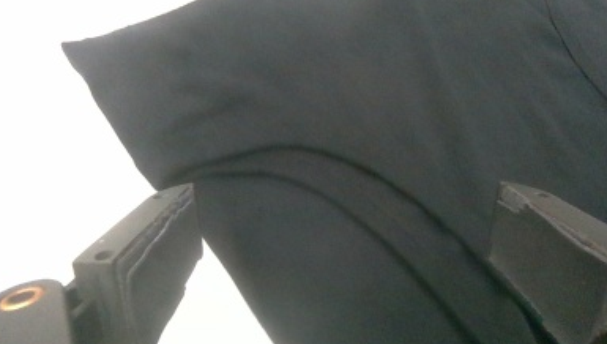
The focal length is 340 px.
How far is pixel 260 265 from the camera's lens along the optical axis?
148 mm

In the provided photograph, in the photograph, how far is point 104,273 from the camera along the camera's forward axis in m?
0.06

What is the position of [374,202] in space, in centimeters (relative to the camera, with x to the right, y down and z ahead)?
(3.5, 1.5, 16.9)

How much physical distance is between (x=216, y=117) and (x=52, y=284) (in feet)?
0.40

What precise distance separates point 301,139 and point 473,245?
10.1 cm

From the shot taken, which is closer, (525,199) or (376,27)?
(525,199)

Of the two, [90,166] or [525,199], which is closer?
[525,199]

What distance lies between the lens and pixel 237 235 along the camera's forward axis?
0.497ft

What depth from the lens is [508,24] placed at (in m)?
0.25

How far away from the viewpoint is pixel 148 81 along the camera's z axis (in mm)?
177

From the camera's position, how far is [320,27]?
0.698ft

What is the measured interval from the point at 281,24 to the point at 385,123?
87mm

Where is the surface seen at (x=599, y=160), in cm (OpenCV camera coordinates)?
(18.3, -0.7, 20.6)

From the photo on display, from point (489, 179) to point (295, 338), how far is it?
0.13 meters

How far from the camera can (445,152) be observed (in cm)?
18.9

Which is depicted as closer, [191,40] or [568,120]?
[191,40]

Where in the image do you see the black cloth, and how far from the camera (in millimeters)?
(371, 108), 193 millimeters

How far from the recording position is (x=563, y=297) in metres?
0.07
